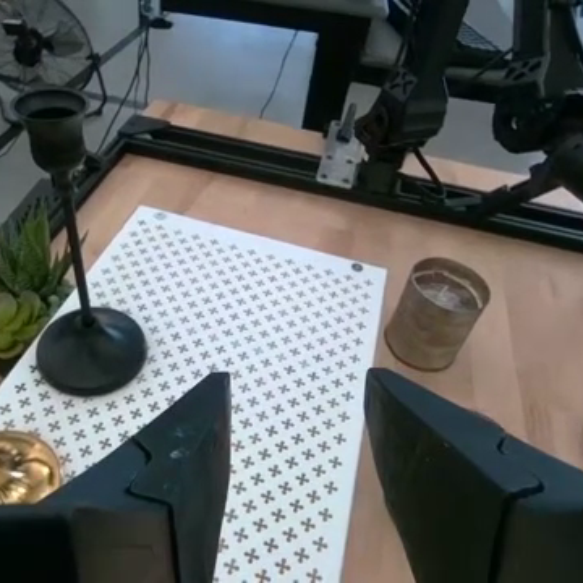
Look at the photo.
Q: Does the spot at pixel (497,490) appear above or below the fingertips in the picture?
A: Below
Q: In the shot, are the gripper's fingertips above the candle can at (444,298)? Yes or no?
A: No
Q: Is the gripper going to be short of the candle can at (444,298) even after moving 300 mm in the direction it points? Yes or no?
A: Yes
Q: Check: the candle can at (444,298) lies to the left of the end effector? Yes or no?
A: No
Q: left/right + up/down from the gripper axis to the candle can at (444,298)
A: Right by 179 mm / down by 118 mm
